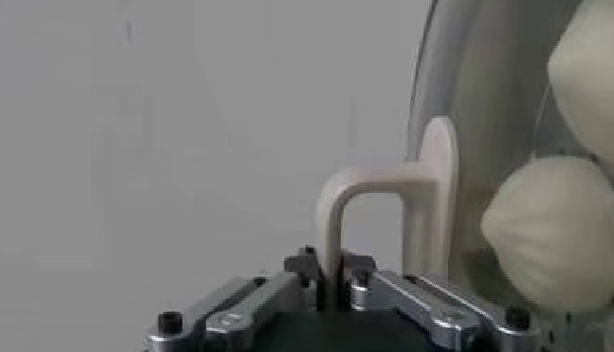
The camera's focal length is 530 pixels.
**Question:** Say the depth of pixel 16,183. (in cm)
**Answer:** 49.9 centimetres.

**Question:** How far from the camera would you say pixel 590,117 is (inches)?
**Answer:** Around 7.9 inches.

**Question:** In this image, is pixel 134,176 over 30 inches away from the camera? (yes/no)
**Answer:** no

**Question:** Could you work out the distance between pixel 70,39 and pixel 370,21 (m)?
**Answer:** Approximately 0.286 metres.

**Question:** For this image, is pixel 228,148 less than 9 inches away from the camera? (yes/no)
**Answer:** no

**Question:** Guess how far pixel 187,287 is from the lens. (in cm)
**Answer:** It's 51.5 centimetres away.

